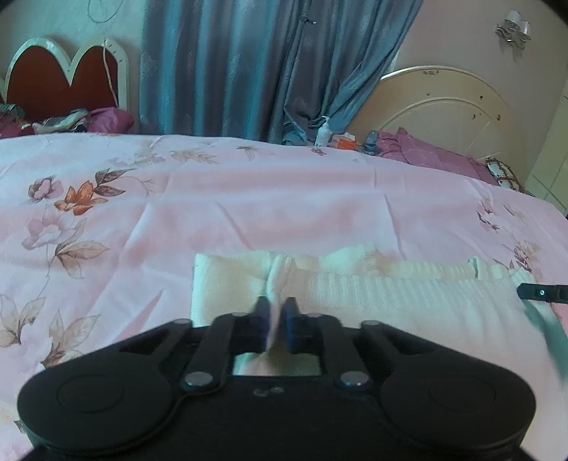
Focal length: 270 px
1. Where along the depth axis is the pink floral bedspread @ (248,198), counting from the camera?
0.247 metres
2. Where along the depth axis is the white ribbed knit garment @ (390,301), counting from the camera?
0.171 metres
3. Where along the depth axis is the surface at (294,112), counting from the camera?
1.269 metres
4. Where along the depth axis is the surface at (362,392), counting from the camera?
0.056 metres
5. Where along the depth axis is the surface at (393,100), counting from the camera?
1.264 metres
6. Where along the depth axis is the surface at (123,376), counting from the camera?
0.054 metres
